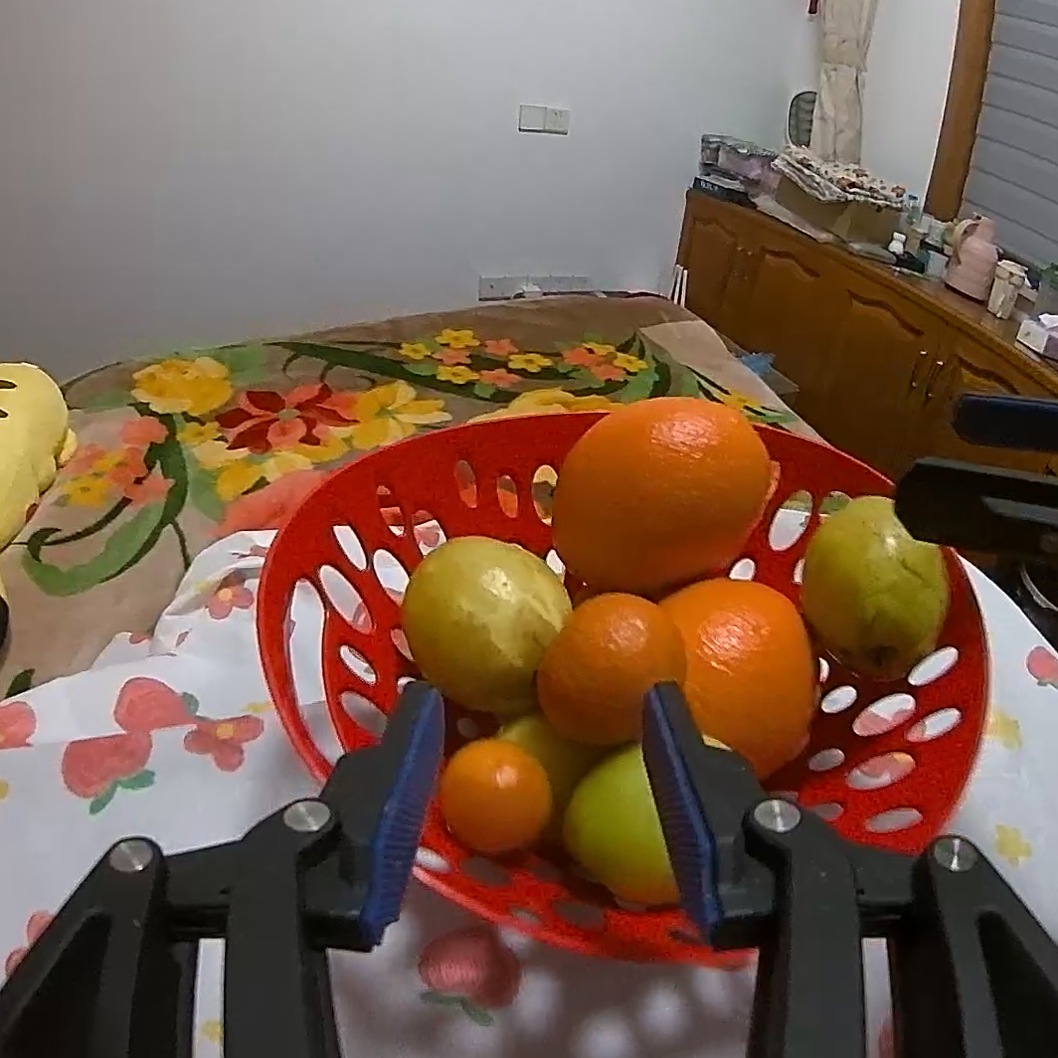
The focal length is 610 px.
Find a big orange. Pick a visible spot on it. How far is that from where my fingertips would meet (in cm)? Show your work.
Where the fingertips would meet: pixel (543, 700), depth ≈ 13.1 cm
Big orange: pixel (660, 493), depth ≈ 21.7 cm
Ahead = object depth - fingertip depth = 21.7 - 13.1 = 8.6 cm
Right of the fingertips ≈ 4.2 cm
Down from the fingertips ≈ -5.2 cm
Total distance = √(ahead² + right² + down²) = √(8.6² + 4.2² + (-5.2)²) = 10.9 cm
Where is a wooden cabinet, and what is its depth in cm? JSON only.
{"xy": [849, 328], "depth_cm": 144.9}
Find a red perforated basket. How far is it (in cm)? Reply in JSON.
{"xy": [313, 598], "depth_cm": 20.3}
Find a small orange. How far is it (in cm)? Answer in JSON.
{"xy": [496, 794], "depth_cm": 15.3}
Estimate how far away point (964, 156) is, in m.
1.265
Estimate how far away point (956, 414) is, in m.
0.175
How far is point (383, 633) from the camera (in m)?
0.212
